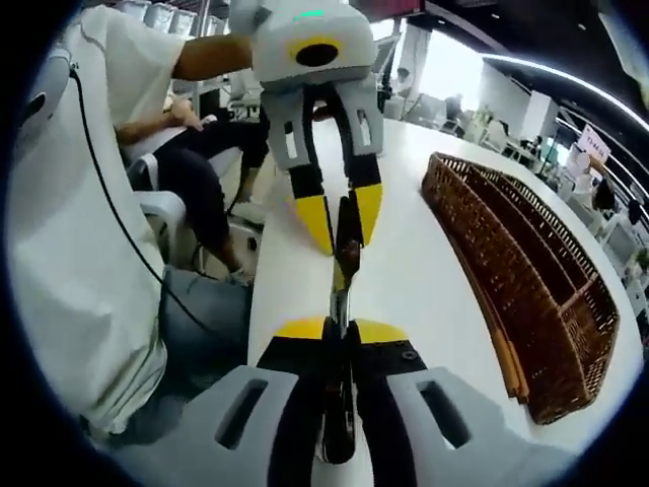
viewer distance to the spot at (365,122) ... 5.5 inches
viewer distance to the spot at (344,308) ... 5.1 inches
viewer distance to the spot at (502,198) ... 8.6 inches
viewer distance to the spot at (279,175) ... 9.7 inches
viewer distance to the spot at (501,101) ... 121.9 inches
viewer distance to the spot at (261,338) ... 4.2 inches
the spot at (332,290) depth from viewpoint ... 5.5 inches
direct distance the spot at (502,198)–the spot at (261,338) ... 11.8 inches
